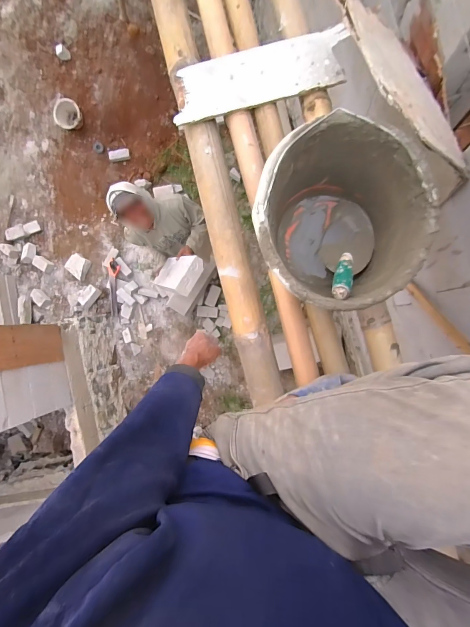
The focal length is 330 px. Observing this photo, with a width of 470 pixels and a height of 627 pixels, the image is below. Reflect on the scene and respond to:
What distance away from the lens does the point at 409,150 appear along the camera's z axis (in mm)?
466

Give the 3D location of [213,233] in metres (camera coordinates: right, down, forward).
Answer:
(-0.047, -0.172, 0.701)

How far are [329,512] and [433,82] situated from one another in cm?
82.6

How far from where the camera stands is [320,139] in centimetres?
52.6

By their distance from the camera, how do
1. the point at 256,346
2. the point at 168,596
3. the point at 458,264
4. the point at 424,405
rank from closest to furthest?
1. the point at 168,596
2. the point at 424,405
3. the point at 256,346
4. the point at 458,264

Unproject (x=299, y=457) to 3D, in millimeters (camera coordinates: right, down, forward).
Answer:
(69, 156, 354)

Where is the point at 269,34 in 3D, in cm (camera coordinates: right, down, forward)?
(7.9, -65.3, 76.5)

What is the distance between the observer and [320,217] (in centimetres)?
67.7

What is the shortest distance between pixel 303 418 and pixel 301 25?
2.663ft

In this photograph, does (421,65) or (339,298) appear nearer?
(339,298)

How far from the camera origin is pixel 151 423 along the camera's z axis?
1.290ft

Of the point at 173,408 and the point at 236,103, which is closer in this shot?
the point at 173,408

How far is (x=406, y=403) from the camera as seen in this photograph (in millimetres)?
296

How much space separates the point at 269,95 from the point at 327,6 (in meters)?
0.317

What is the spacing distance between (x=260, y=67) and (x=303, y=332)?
566mm

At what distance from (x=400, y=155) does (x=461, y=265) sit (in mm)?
412

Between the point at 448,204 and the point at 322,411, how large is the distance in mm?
672

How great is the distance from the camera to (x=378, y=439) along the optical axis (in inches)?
11.65

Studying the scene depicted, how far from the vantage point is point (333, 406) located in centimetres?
35.4

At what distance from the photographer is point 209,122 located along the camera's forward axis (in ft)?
2.319

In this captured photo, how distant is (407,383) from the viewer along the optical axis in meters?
0.315

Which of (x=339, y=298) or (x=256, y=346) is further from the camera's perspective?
(x=256, y=346)

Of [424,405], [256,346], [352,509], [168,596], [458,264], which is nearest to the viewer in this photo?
[168,596]
